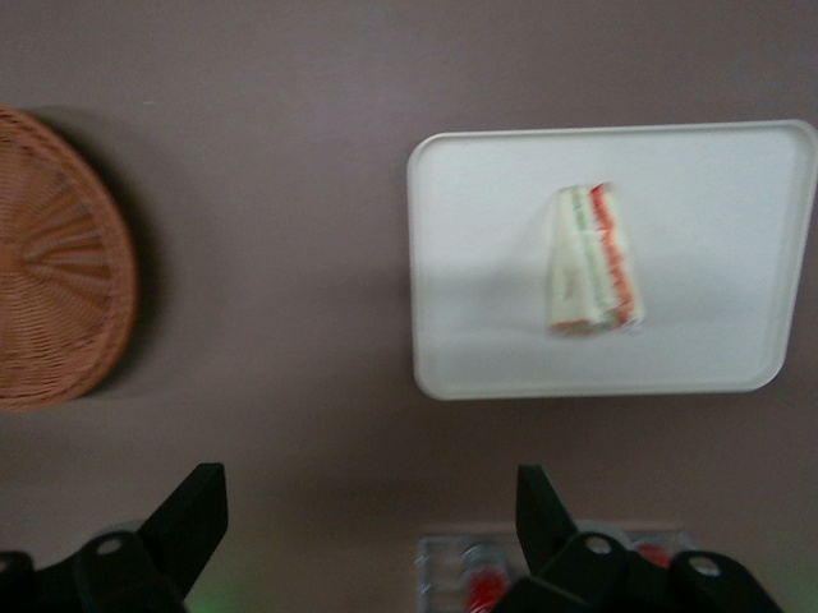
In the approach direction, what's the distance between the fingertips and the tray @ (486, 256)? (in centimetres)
I'd say 33.3 cm.
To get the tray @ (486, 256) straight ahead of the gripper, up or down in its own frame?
Shift up.
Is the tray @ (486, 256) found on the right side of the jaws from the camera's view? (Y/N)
Y.
